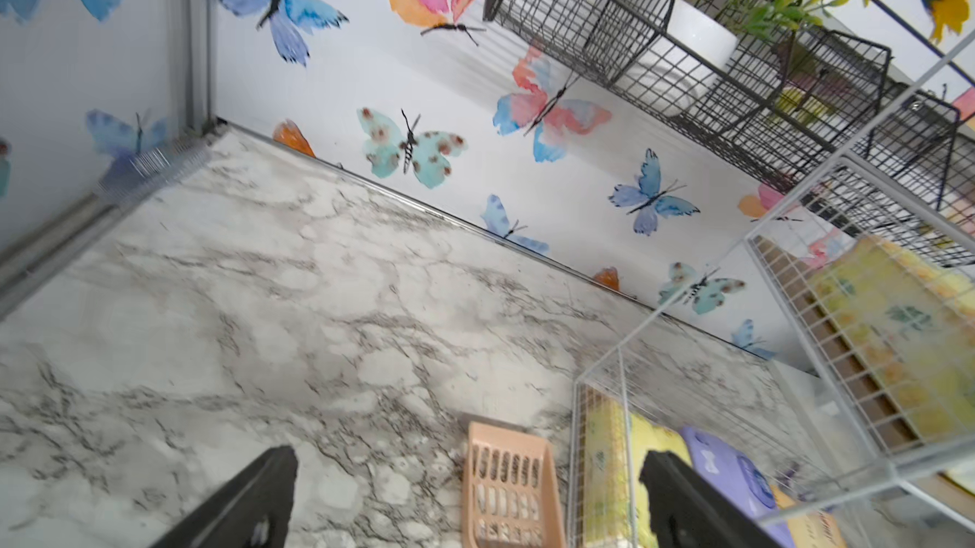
the purple pack located at (724, 467) depth (centimetres): 36.1
the purple pack located at (724, 467) sideways distance from gripper (centimetres; count left as positive): -25.1
